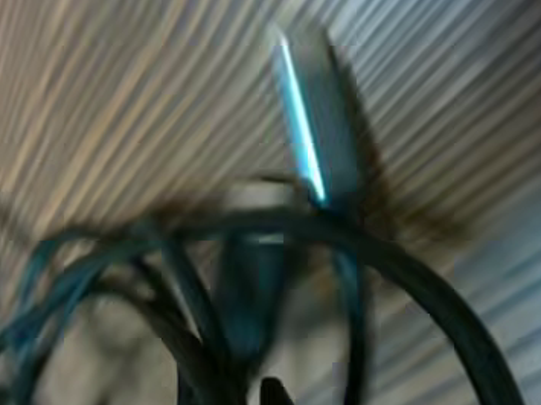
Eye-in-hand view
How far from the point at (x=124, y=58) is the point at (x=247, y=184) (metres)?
Around 0.040m.

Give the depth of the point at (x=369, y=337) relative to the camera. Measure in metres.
Around 0.113m.

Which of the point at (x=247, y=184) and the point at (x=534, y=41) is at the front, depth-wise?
The point at (x=534, y=41).

